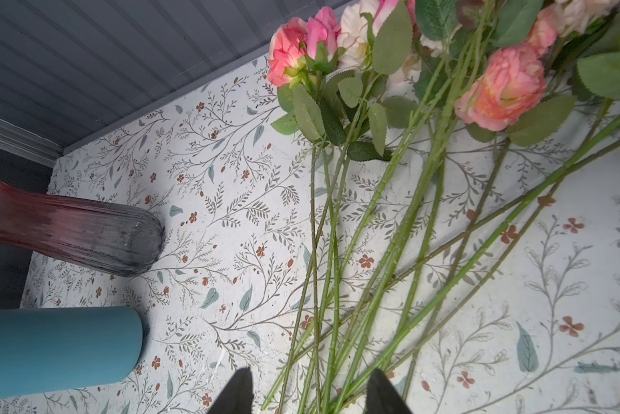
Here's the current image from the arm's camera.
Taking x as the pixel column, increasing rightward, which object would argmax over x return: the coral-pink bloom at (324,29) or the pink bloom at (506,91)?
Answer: The pink bloom.
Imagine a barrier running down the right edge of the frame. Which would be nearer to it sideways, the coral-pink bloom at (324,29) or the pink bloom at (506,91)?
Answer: The pink bloom.
